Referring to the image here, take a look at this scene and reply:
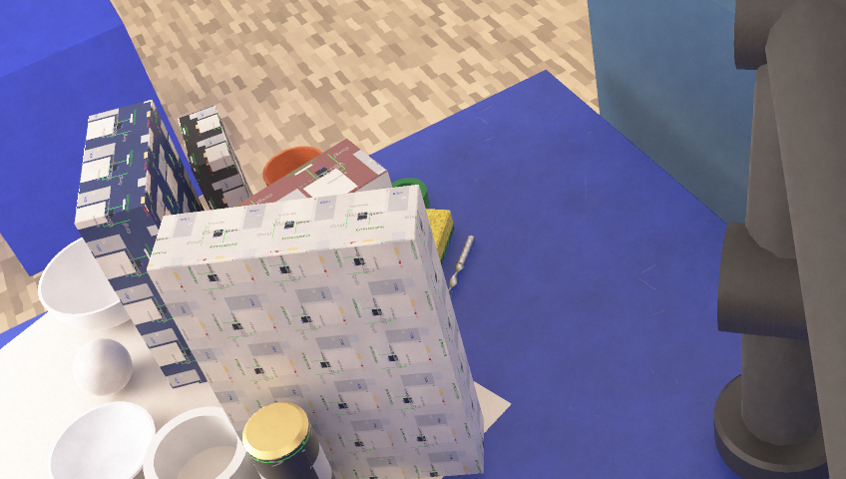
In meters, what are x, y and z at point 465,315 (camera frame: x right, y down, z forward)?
(0.041, 0.075, 1.044)

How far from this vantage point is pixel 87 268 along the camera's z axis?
1172 millimetres

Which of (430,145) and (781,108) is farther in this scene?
(430,145)

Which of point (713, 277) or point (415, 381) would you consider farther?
point (713, 277)

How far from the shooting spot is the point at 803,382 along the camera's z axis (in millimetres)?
780

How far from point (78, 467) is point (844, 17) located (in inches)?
29.95

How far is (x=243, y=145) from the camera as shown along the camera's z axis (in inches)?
110.71

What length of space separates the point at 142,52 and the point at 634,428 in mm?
2663

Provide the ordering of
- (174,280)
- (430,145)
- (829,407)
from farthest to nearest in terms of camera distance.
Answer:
(430,145) → (174,280) → (829,407)

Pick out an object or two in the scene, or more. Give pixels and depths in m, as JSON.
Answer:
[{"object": "bowl", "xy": [103, 443], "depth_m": 1.016}]

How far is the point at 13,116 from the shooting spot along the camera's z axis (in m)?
2.350

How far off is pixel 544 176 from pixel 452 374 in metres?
0.403

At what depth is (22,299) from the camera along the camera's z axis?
255.2 cm

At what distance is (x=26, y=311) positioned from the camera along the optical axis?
2.519m

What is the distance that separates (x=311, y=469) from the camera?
0.833m

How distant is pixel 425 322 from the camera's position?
776mm

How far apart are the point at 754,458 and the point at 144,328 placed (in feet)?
1.792

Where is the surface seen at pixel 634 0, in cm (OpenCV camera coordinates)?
(23.3, -26.4, 117.9)
